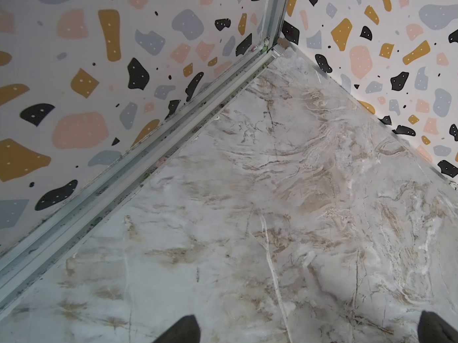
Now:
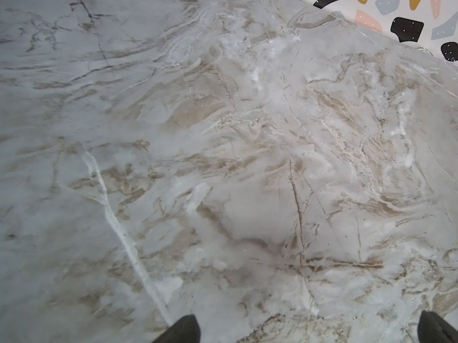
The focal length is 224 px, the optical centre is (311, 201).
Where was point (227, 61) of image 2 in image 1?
[337, 170]
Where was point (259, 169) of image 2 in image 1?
[341, 250]
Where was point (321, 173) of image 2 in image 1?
[373, 263]
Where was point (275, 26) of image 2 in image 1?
[367, 149]
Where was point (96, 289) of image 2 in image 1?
[259, 297]
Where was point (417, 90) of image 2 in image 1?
[443, 219]
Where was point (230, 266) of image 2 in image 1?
[318, 306]
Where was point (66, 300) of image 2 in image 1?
[246, 298]
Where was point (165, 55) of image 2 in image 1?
[305, 159]
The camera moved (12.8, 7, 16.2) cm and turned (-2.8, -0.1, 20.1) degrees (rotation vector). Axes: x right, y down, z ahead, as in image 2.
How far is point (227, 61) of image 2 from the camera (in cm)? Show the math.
Match in image 1: (337, 170)
Lens distortion: small, but non-square pixels can throw off triangulation
Depth by eye: about 27.5 cm
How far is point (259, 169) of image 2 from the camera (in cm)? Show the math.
Match in image 1: (341, 250)
Lens distortion: small
With the camera's turn undone = (341, 250) rotated by (2.8, 0.1, -20.1) degrees = (354, 226)
Parallax in x = 354 - 259 = 95 px
Pixels from centre = 354 - 311 = 43 px
Depth = (focal length * move right - pixels from centre * move ahead) / parallax = (224 * 12.8 - 43 * 16.2) / 95 = (2867.2 - 696.6) / 95 = 2170.6 / 95 = 22.8 cm
